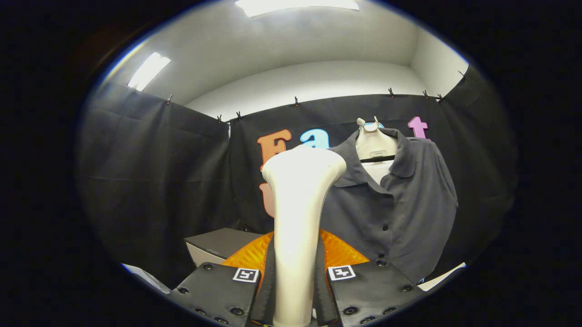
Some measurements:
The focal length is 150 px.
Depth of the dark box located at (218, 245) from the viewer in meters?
0.523 m, roughly.

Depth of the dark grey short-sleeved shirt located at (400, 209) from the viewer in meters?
0.304 m, roughly.

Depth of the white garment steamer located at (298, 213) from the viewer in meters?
0.110 m, roughly.

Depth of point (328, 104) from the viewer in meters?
1.115 m, roughly.

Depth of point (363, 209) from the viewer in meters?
0.339 m, roughly.

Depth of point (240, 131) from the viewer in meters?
1.318 m, roughly.

